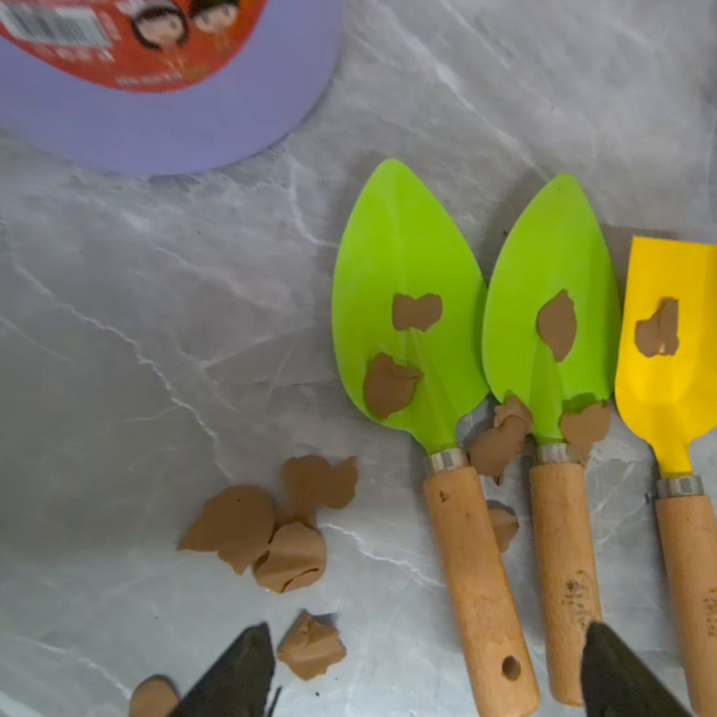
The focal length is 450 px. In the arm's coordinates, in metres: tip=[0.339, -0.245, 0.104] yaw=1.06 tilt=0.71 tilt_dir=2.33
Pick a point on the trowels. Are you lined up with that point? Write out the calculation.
Trowels: at (550, 281)
Spot straight below the gripper: (370, 582)
Error right in the image: about 0.078 m
Error up in the image: about 0.121 m
Image right, in the arm's axes = (cos(yaw), sin(yaw)) = (cos(1.06), sin(1.06)) = (0.489, 0.872)
Image up, in the arm's axes = (-sin(yaw), cos(yaw)) = (-0.872, 0.489)
Move = error right * image right + error up * image up = 0.078 * (0.489, 0.872) + 0.121 * (-0.872, 0.489) = (-0.067, 0.127) m
New position = tip + move = (0.339, -0.245) + (-0.067, 0.127) = (0.272, -0.118) m
Length of the move = sqrt((-0.067)^2 + 0.127^2) = 0.144 m
Lined up (within 0.02 m)? 0.144 >= 0.02, so no
